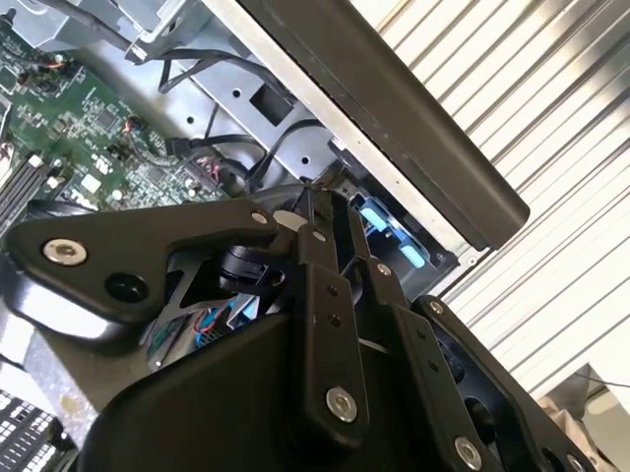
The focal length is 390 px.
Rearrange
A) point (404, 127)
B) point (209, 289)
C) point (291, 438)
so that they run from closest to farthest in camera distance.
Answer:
point (291, 438)
point (209, 289)
point (404, 127)

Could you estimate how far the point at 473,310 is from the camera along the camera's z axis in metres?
0.407

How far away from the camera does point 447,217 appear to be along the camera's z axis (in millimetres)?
204

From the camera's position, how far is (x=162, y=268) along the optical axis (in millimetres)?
75

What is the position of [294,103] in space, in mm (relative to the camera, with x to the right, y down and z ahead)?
(-12, -84, 249)

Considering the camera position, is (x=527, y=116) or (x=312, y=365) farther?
(x=527, y=116)

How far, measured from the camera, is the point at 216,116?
33.3 centimetres

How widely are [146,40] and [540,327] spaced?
0.443 meters

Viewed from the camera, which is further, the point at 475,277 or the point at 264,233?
the point at 475,277

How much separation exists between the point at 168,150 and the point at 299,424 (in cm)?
28.5

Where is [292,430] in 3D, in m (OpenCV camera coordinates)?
(-0.003, 0.031, 0.062)

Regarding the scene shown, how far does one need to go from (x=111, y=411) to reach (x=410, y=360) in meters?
0.056

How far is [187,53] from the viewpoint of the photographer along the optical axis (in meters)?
0.224

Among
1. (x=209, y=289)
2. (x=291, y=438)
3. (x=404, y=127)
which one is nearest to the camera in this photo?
(x=291, y=438)

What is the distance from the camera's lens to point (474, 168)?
19.7cm

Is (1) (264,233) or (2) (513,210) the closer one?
(1) (264,233)

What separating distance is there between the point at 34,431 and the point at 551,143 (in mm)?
555

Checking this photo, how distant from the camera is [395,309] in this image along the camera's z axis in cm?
9.7

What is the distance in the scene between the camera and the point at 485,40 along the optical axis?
13.09 inches

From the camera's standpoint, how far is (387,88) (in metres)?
0.184

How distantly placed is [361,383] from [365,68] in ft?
0.503

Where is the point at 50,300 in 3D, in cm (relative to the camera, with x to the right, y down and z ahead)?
(-4.1, 1.0, 6.1)

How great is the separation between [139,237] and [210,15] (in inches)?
8.06
